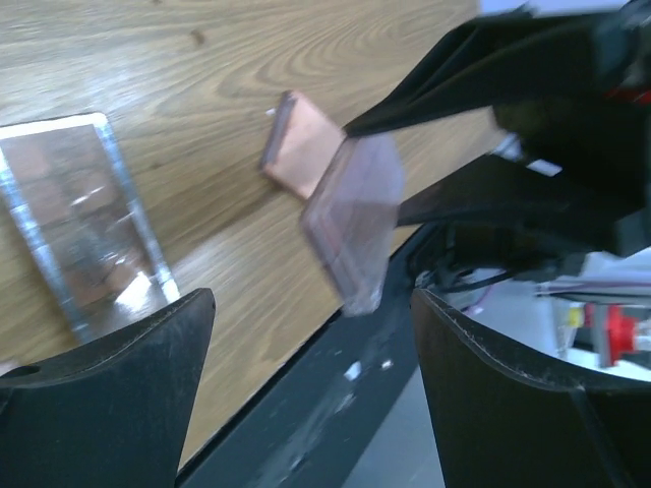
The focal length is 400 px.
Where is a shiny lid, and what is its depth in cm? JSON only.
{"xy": [81, 219], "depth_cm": 18.7}
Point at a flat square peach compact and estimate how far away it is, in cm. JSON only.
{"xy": [300, 142], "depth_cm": 28.6}
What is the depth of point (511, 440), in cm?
7.0
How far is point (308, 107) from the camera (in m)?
0.292
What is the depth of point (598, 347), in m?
1.253
